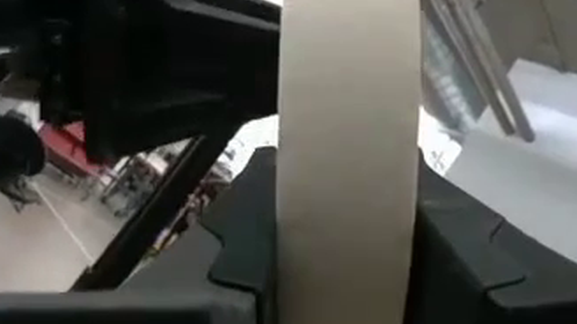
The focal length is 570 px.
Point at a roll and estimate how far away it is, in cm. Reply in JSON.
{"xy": [340, 92], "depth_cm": 8.2}
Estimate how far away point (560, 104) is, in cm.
362.4
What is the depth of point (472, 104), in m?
3.753
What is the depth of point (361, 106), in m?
0.081
